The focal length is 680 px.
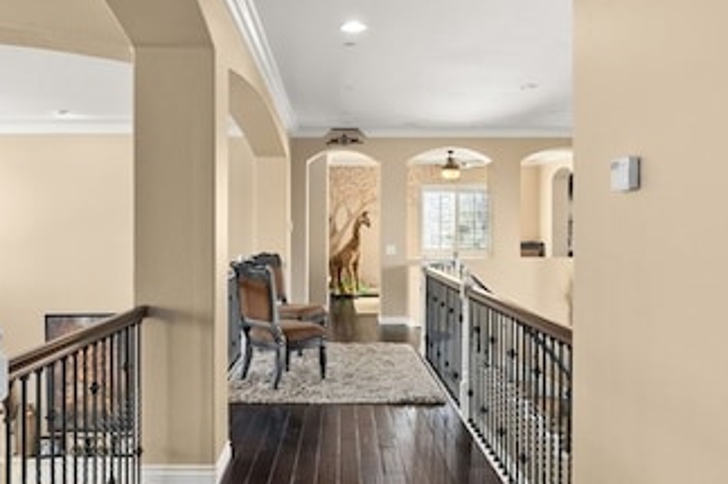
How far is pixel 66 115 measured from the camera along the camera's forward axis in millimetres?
8676

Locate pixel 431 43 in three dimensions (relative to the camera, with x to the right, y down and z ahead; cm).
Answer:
(49, -148, 503)

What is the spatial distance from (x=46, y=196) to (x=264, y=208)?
3.23 metres

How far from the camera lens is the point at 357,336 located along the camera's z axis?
862 cm

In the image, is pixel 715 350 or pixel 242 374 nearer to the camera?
pixel 715 350

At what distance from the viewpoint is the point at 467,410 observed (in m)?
4.79

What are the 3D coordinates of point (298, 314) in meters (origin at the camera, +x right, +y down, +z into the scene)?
(-0.66, 0.70, 6.77)

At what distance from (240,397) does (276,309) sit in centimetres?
76

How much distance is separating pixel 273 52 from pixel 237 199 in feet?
16.2

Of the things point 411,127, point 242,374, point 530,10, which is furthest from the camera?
point 411,127

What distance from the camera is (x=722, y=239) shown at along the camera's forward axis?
5.11 ft

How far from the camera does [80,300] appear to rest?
31.4 feet

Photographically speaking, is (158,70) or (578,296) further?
(158,70)

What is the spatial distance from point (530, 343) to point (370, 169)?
11249 mm

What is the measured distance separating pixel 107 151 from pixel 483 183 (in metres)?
7.64

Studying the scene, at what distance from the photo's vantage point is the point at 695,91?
1.64 m

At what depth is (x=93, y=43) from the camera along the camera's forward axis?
3631 millimetres

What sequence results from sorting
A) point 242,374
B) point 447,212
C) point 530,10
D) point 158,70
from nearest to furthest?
point 158,70
point 530,10
point 242,374
point 447,212

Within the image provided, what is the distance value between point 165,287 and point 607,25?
7.99 feet

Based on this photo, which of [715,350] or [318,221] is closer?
[715,350]

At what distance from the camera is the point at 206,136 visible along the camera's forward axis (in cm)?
352

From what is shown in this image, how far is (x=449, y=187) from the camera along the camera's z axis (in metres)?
14.1

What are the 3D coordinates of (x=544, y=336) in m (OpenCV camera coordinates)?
(0.79, 0.41, 3.05)
